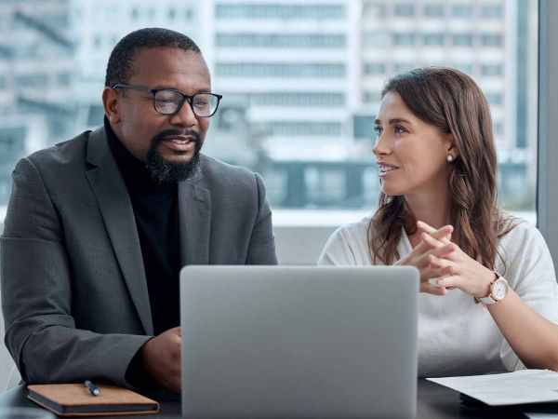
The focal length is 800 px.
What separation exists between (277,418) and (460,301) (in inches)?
40.1

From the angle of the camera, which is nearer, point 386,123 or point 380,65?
point 386,123

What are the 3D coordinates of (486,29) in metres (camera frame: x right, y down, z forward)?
(0.80, -0.69, 3.07)

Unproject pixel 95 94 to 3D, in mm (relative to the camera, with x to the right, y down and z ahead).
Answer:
(-707, -442, 3104)

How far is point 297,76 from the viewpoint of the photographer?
308 centimetres

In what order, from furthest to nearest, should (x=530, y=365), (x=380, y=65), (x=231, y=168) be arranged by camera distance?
1. (x=380, y=65)
2. (x=231, y=168)
3. (x=530, y=365)

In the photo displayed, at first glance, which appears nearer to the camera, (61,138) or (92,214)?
(92,214)

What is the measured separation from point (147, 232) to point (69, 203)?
0.79 ft

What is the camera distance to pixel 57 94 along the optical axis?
3111 mm

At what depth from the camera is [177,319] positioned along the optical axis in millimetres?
2222

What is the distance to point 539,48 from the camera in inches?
116

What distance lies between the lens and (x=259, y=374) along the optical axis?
1319 millimetres

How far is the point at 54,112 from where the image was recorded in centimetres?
312

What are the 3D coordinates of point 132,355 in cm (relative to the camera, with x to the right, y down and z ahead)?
(-30, 30, 166)

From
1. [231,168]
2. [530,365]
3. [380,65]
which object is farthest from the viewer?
[380,65]

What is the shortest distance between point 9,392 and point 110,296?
46cm

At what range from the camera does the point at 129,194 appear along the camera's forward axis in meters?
2.28

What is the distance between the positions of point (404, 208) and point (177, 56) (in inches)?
32.0

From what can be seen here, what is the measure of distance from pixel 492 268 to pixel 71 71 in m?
1.78

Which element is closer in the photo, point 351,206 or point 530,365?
point 530,365

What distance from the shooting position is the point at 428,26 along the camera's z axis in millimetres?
3074

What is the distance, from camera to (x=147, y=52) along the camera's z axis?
2216mm

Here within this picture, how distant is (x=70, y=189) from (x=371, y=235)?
87 cm
